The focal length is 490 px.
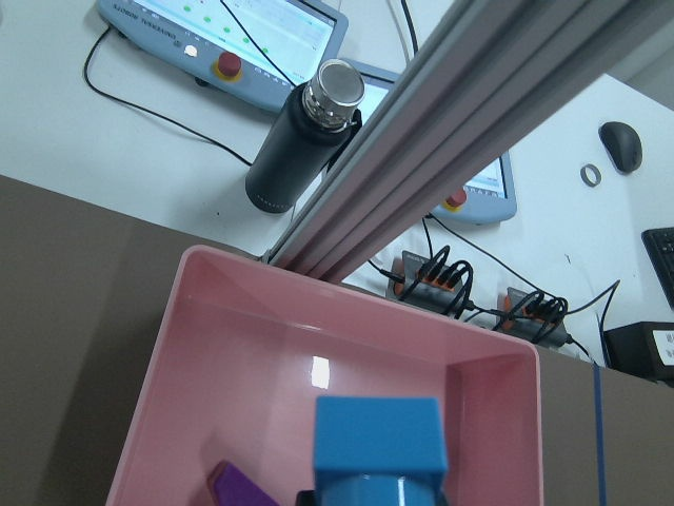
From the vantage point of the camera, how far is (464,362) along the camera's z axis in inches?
19.85

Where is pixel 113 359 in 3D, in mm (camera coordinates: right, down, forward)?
(-183, 85, 401)

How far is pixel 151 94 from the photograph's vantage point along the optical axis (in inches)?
24.49

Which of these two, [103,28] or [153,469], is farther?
[103,28]

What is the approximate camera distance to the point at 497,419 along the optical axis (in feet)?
1.520

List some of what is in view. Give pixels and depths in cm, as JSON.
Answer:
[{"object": "black bottle", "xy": [306, 138], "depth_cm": 47.6}, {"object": "aluminium post", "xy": [474, 127], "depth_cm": 24.3}]

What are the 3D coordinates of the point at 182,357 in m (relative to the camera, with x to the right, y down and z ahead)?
(-0.132, 0.087, 0.419)

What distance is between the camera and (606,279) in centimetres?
83.1

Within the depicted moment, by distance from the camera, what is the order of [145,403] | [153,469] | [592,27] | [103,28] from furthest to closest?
1. [103,28]
2. [153,469]
3. [145,403]
4. [592,27]

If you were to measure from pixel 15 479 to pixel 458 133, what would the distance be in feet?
1.247

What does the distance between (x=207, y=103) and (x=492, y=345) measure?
466 millimetres

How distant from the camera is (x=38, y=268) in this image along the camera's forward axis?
404 millimetres

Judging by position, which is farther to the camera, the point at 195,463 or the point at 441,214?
the point at 441,214

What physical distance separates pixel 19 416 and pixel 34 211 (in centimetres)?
16.9

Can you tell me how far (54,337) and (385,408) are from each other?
353mm

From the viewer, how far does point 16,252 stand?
1.318 feet

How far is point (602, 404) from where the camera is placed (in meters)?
0.591

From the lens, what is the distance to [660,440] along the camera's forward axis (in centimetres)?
60.7
